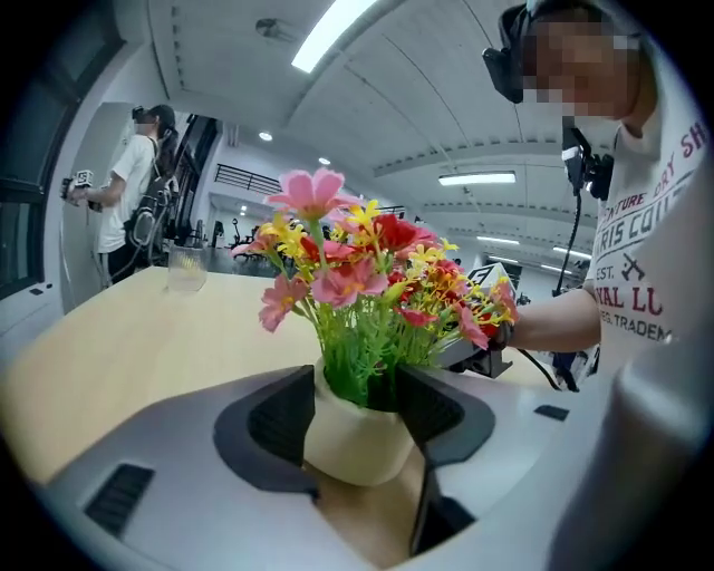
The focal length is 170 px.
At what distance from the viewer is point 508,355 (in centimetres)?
40.3

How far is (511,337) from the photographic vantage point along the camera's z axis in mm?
179

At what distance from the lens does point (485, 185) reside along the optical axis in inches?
99.97

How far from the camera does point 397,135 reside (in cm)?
205.7

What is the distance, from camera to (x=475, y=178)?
77.88 inches

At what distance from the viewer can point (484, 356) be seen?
196 millimetres

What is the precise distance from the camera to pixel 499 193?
8.498 ft
